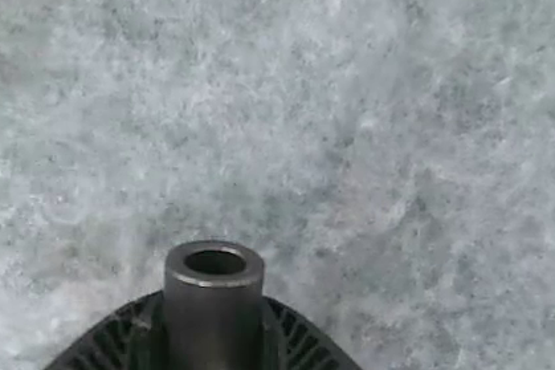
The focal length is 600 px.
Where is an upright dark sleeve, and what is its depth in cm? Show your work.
Location: (211, 297)
Edges: (169, 339), (261, 342)
Apparent size = √((261 - 169)² + (342 - 339)²) = 92 px
Real size ≈ 1.8 cm
Depth = focal length · real size / apparent size = 600 · 1.8 / 92 = 11.7 cm
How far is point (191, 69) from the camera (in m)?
0.146
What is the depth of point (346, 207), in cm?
14.8
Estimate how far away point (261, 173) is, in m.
0.147
